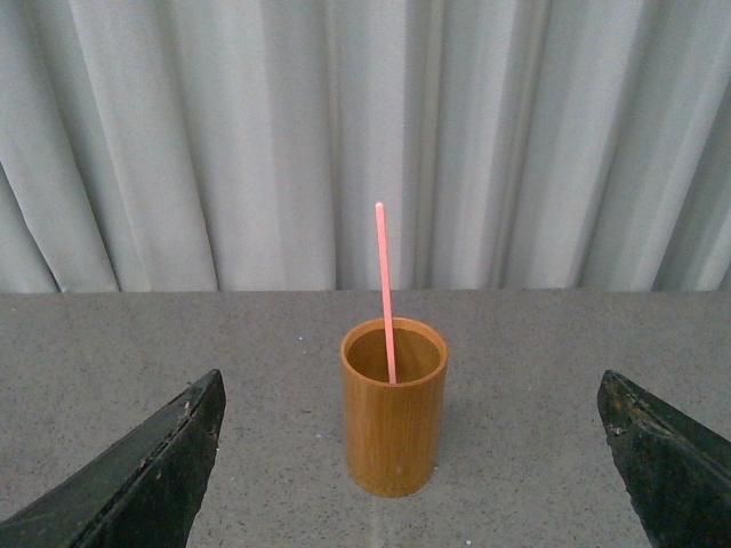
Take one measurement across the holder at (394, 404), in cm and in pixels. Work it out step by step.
Real size: about 7.4 cm
Edges: (345, 407), (441, 407)
Size in pixels = 441 - 345 = 96 px
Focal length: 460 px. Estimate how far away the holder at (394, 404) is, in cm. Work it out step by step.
Depth = focal length * real size / size in pixels = 460 * 7.4 / 96 = 35.5 cm
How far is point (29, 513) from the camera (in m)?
0.061
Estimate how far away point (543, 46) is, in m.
0.547
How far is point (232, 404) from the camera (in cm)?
47.6
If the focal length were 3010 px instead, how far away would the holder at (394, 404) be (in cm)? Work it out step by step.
Depth = focal length * real size / size in pixels = 3010 * 7.4 / 96 = 232.0 cm
